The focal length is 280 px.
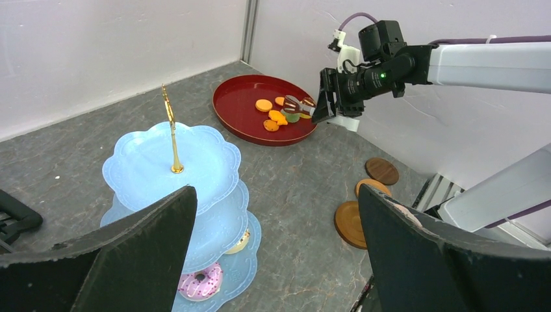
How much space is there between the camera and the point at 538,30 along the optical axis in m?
0.518

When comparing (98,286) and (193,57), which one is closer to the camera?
(98,286)

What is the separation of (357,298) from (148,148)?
41.6 cm

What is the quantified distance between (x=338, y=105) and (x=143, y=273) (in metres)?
0.519

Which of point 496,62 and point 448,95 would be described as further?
point 448,95

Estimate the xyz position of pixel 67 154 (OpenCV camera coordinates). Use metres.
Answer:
(-0.430, -0.005, 0.564)

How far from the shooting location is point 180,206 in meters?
0.124

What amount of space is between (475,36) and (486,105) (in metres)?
0.153

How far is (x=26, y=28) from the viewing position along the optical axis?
0.511 m

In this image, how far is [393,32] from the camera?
480 mm

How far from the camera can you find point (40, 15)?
51.6 centimetres

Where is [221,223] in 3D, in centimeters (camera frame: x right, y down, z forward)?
(-8.4, 9.5, 40.0)

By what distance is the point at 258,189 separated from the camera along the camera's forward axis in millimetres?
603

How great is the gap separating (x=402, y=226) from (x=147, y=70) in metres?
0.798

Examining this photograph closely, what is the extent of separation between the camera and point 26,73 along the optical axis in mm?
546

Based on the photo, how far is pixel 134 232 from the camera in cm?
8.6

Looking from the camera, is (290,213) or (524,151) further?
(524,151)

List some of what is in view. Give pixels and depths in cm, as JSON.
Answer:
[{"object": "pink donut", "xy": [199, 283], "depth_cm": 41.4}, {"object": "cake stand", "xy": [195, 162], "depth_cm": 35.7}]
